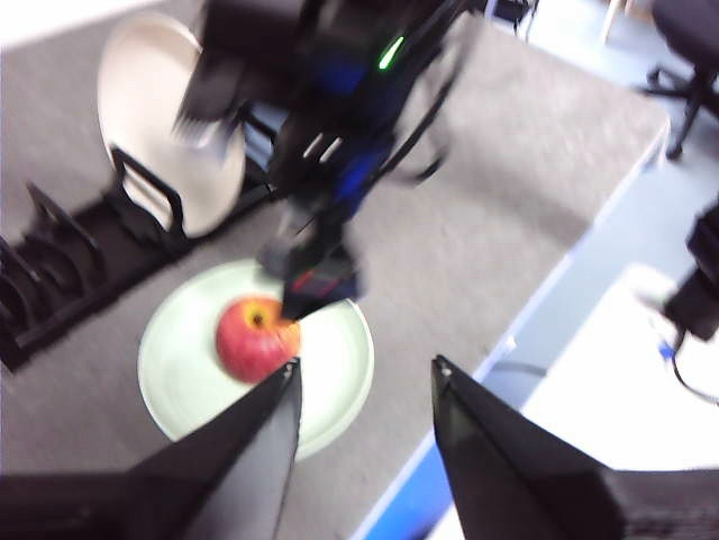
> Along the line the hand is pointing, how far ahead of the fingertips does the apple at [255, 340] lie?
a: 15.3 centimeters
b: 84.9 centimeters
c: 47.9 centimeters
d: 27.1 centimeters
d
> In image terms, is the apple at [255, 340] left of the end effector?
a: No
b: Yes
b
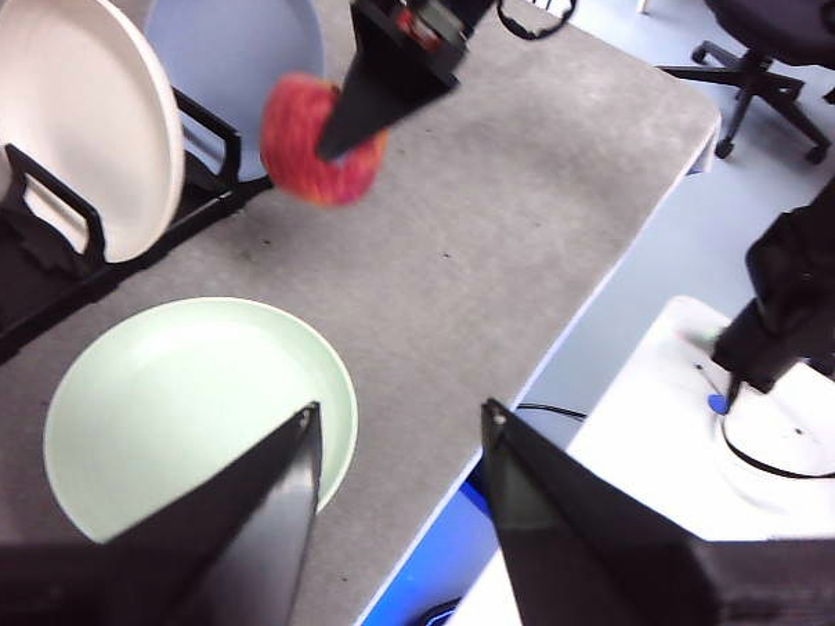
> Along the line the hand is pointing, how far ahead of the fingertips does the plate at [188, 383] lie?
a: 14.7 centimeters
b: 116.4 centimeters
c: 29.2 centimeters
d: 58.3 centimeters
c
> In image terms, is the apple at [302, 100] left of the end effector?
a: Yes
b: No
a
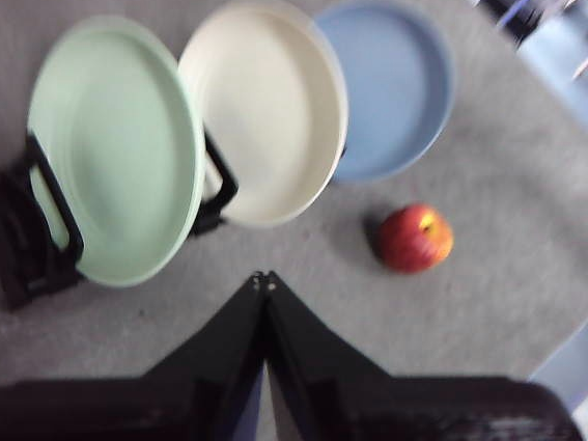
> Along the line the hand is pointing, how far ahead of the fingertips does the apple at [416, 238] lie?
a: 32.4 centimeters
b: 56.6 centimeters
a
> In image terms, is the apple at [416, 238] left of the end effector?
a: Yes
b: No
b
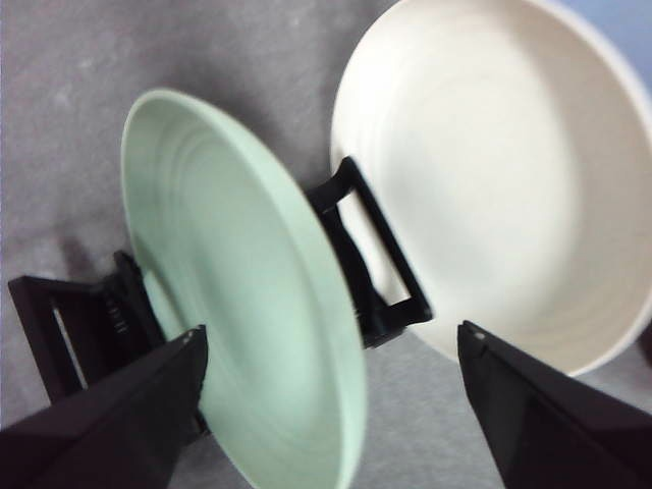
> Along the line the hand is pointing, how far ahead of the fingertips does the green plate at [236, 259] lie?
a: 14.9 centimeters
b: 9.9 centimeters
b
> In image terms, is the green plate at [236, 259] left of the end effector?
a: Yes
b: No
a
